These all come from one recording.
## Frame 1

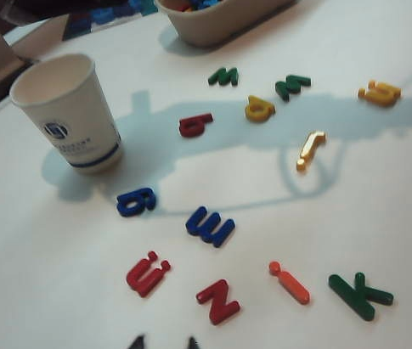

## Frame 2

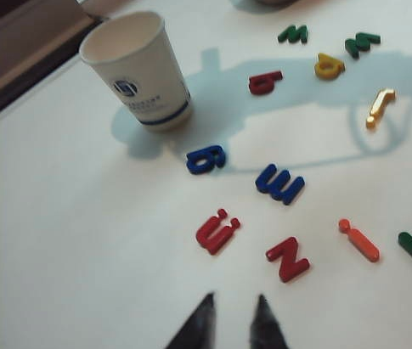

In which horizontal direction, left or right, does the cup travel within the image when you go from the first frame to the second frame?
right
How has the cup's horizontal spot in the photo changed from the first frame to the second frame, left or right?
right
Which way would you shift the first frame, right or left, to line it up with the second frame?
right
